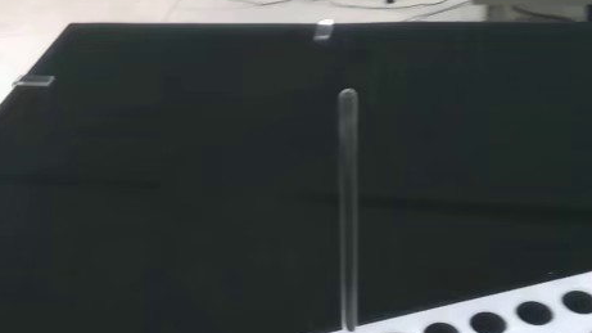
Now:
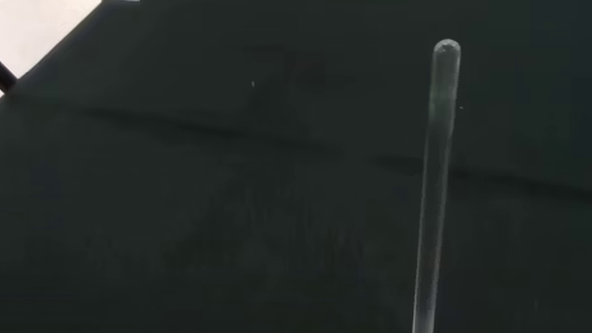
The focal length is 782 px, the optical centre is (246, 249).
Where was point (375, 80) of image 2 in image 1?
[266, 135]
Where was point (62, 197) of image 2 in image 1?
[15, 253]
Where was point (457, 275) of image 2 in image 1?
[357, 274]
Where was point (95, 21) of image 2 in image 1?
[11, 105]
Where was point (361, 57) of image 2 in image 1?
[252, 118]
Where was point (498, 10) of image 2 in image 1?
[354, 74]
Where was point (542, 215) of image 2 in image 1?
[412, 224]
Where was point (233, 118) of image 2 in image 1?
[154, 175]
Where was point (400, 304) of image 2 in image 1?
[317, 300]
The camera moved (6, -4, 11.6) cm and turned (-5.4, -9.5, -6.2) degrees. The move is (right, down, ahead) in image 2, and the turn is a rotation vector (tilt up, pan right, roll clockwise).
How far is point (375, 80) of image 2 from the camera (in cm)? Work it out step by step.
In image 1: (266, 135)
Lens distortion: small
Without the rotation = (266, 135) rotated by (5.4, 9.5, 6.2) degrees = (416, 66)
Shift in x = 416 - 375 = 41 px
Pixels from centre = 416 - 246 = 170 px
Depth = (focal length · move right - pixels from centre · move ahead) / shift = (782 · 6 - 170 · 11.6) / 41 = (4692 - 1972) / 41 = 2720 / 41 = 66.3 cm
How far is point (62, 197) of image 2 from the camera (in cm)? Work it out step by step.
In image 1: (15, 253)
Lens distortion: small
Without the rotation = (15, 253) rotated by (5.4, 9.5, 6.2) degrees = (154, 163)
Shift in x = 154 - 62 = 92 px
Pixels from centre = 154 - 246 = -92 px
Depth = (focal length · move right - pixels from centre · move ahead) / shift = (782 · 6 - (-92) · 11.6) / 92 = (4692 - (-1067.2)) / 92 = 5759.2 / 92 = 62.6 cm
